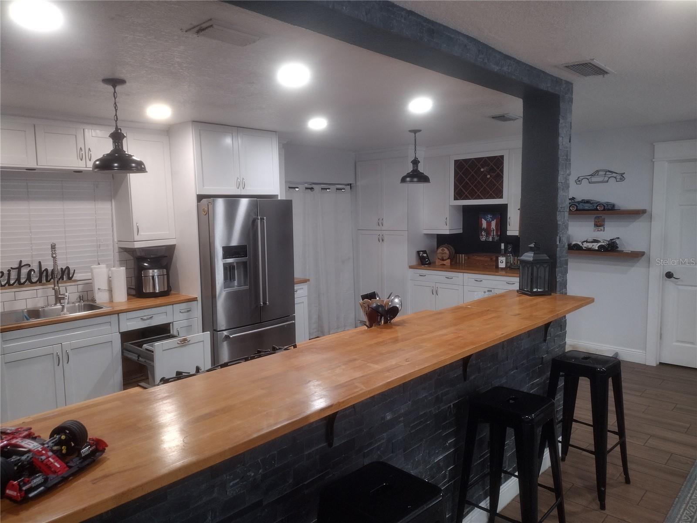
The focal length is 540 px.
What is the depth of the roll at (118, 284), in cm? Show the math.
Endpoints: (117, 267), (120, 302)
Physical size ≈ 29.5 cm
Size in pixels = √((120 − 117)² + (302 − 267)²) = 35 px
Depth = focal length × physical size ÷ size in pixels = 540 × 29.5 ÷ 35 = 455.1 cm
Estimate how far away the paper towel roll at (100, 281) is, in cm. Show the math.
Endpoints: (99, 264), (102, 303)
Physical size ≈ 32.1 cm
Size in pixels = √((102 − 99)² + (303 − 264)²) = 39 px
Depth = focal length × physical size ÷ size in pixels = 540 × 32.1 ÷ 39 = 444.5 cm
